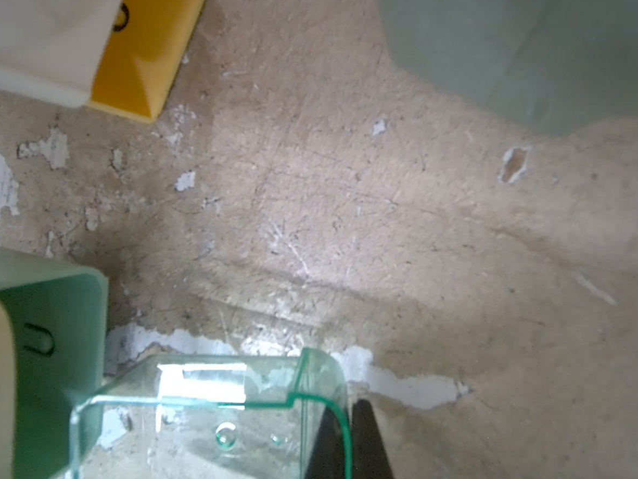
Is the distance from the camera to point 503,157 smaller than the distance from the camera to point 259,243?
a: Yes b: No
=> a
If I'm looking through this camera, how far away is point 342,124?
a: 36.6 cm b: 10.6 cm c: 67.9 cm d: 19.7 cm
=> b
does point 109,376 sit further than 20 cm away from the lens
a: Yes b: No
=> b
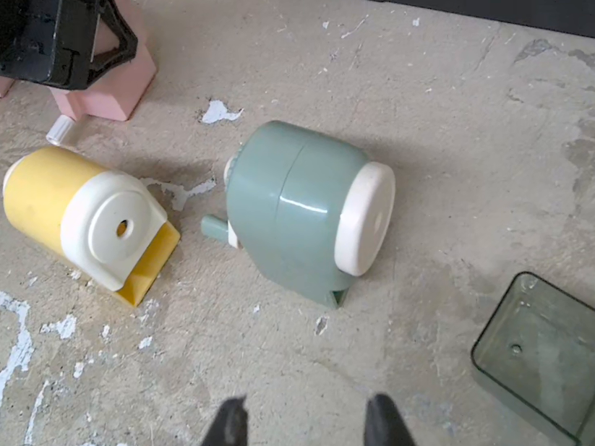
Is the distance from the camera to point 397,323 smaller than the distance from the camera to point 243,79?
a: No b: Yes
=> b
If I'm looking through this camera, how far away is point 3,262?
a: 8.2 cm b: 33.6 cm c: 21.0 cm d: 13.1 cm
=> b
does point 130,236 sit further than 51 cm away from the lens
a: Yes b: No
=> b
